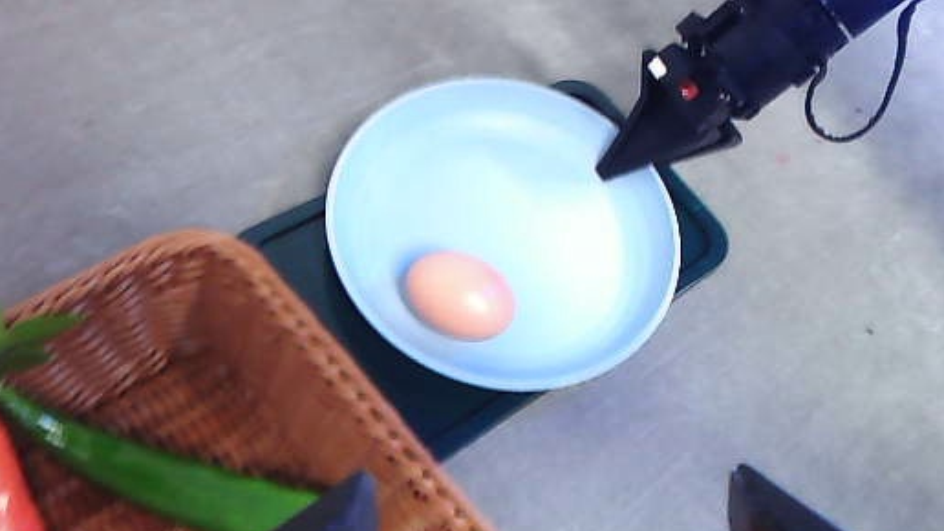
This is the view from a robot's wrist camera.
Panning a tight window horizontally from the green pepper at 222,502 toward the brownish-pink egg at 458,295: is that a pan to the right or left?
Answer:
right
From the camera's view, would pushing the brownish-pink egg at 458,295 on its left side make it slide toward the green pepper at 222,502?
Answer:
no
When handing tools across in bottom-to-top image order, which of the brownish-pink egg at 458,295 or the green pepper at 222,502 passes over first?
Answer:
the green pepper
